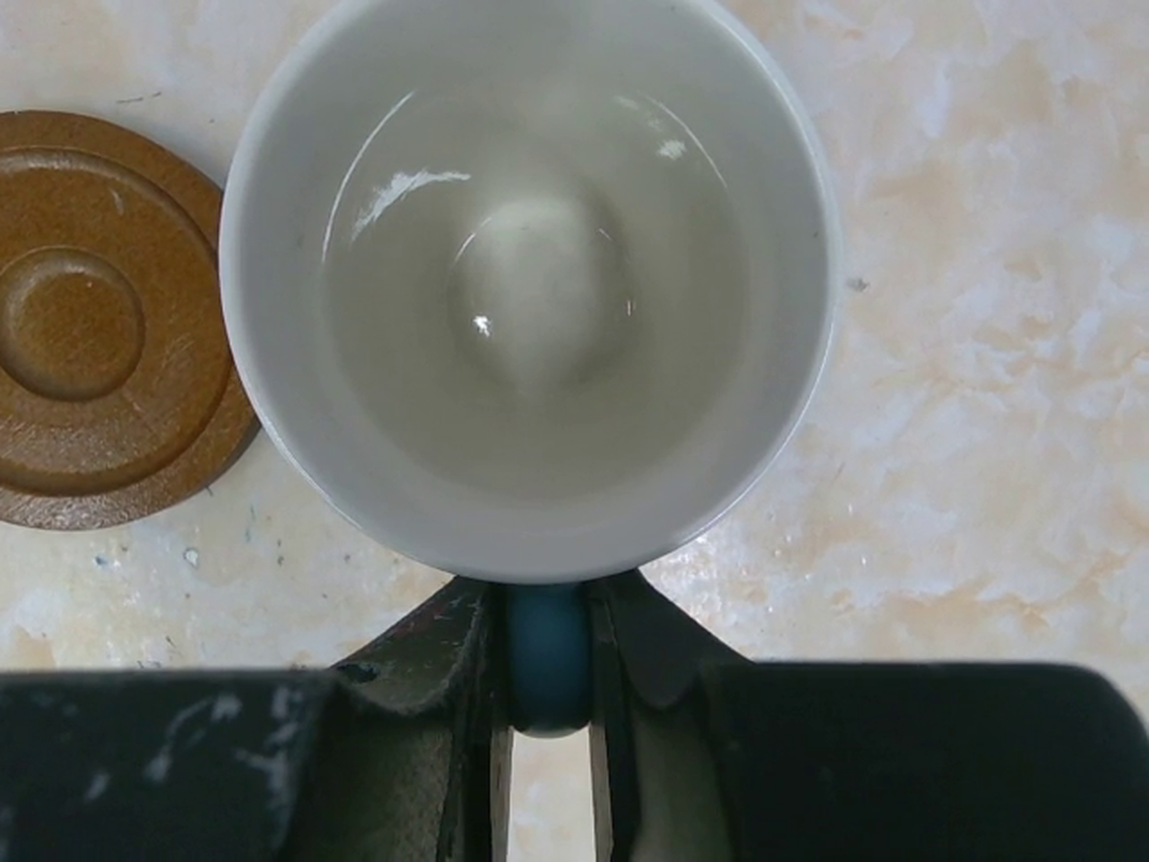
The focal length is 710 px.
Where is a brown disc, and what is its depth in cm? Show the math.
Position in the image: (126, 412)
Edge pixels: (126, 131), (126, 521)
Size in the image = 521 - 131 = 390 px
True size ≈ 10.2 cm
Distance from the camera = focal length × true size / size in the image = 710 × 10.2 / 390 = 18.6 cm
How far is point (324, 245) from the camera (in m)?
0.107
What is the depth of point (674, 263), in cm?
12.8
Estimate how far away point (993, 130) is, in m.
0.205
